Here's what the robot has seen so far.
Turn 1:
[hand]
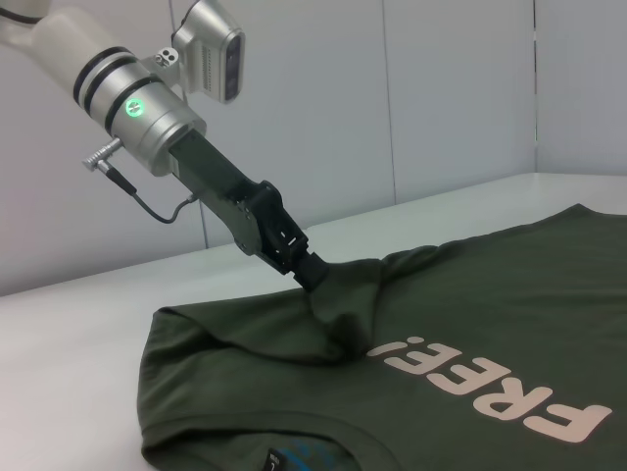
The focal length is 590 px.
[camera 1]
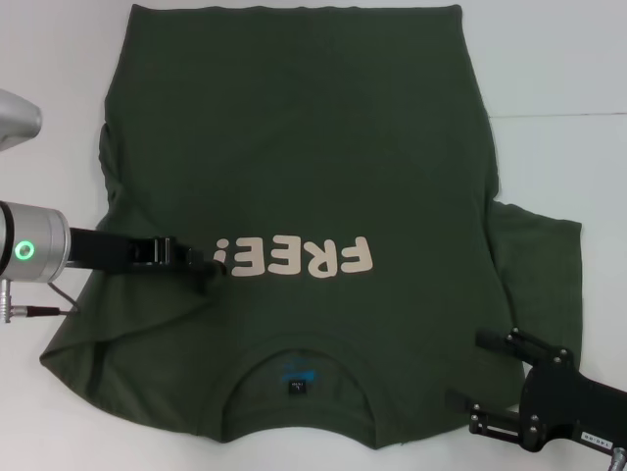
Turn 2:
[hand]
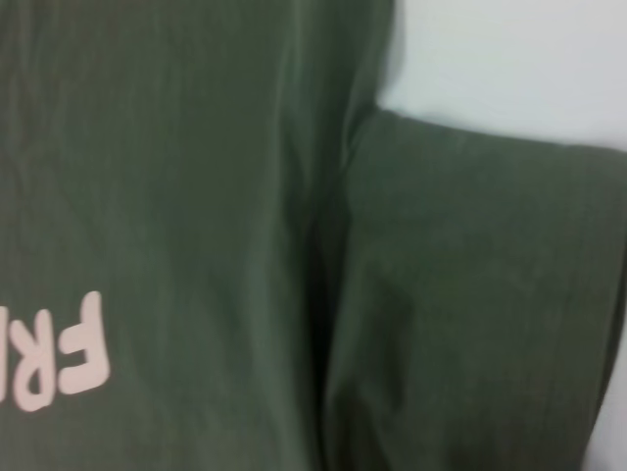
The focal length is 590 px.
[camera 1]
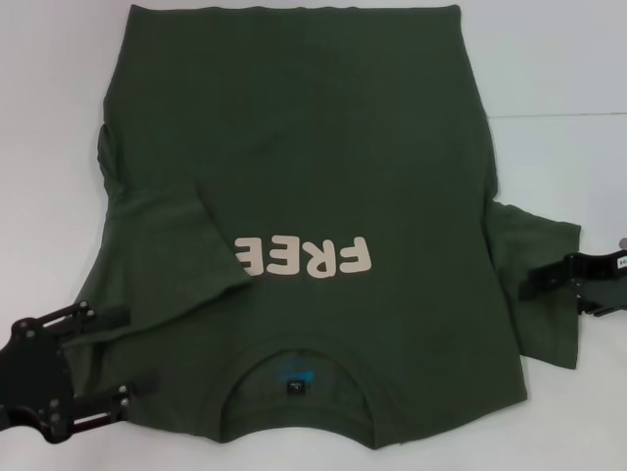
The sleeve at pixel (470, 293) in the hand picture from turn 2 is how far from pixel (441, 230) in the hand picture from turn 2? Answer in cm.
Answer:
It comes to 2.5 centimeters.
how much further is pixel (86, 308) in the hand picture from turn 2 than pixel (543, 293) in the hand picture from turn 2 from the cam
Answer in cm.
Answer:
Something like 10.3 centimeters.
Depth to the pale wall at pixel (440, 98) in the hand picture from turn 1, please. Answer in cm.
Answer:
I'd say 114.2 centimeters.
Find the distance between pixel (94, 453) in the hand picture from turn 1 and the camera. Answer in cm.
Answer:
Maybe 36.6 centimeters.
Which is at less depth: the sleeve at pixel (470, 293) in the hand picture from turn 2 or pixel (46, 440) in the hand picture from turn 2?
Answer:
The sleeve at pixel (470, 293) in the hand picture from turn 2 is in front.
